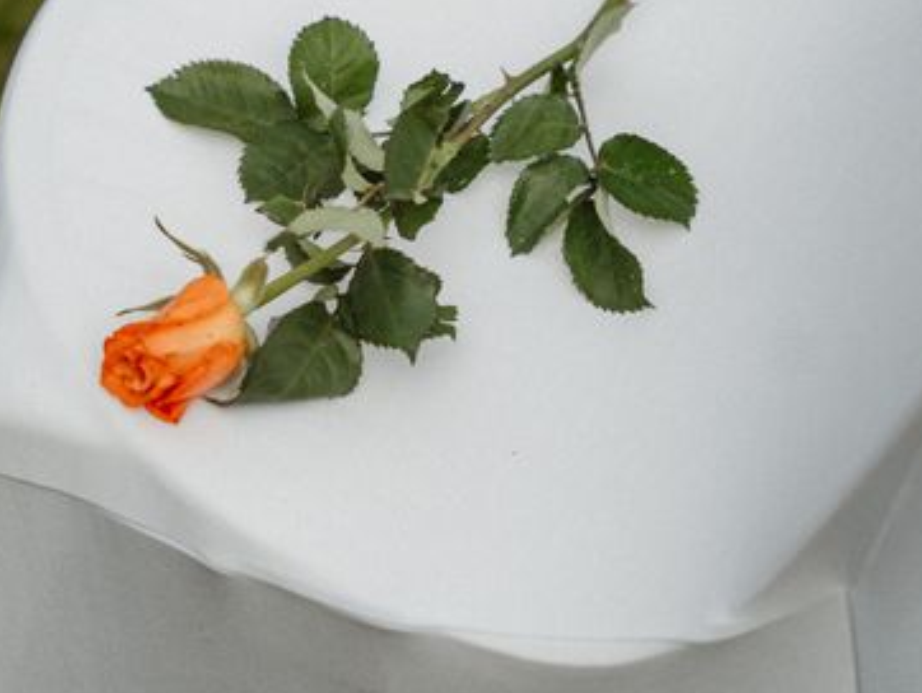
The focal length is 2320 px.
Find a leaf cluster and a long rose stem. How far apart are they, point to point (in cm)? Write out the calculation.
Leaf cluster: pixel (408, 192), depth ≈ 77.4 cm
Long rose stem: pixel (569, 49), depth ≈ 82.5 cm
Difference across the image ≈ 7.7 cm
Depth difference = 82.5 - 77.4 = 5.1 cm
Straight-line distance = sqrt(difference across the image^2 + depth difference^2) = sqrt(7.7^2 + 5.1^2) = 9.2 cm
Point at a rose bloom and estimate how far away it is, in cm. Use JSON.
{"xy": [177, 350], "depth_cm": 71.3}
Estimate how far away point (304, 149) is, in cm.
78.3
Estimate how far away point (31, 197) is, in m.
0.805
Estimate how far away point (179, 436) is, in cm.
76.3
